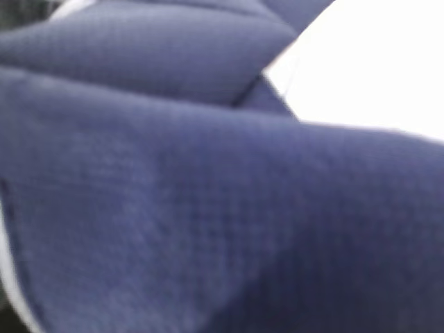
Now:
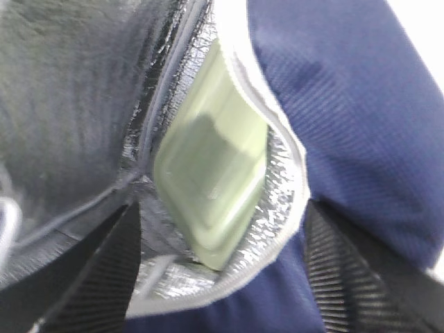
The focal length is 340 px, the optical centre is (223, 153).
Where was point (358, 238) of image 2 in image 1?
on the gripper
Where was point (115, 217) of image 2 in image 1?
on the gripper
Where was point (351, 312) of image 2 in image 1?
on the gripper
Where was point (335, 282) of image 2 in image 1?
on the gripper
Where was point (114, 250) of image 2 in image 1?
on the gripper
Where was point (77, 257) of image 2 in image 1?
on the gripper
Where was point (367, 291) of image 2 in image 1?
on the gripper
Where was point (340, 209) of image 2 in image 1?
moved
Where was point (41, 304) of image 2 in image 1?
on the gripper
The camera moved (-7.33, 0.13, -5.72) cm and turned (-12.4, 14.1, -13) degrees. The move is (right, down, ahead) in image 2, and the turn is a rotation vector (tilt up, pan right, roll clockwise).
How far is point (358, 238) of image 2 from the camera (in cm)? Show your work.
In image 1: it moves with the camera, so can't triangulate
Depth by eye ≈ 9.1 cm
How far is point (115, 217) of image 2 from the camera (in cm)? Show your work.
In image 1: it moves with the camera, so can't triangulate
Depth by eye ≈ 10.3 cm
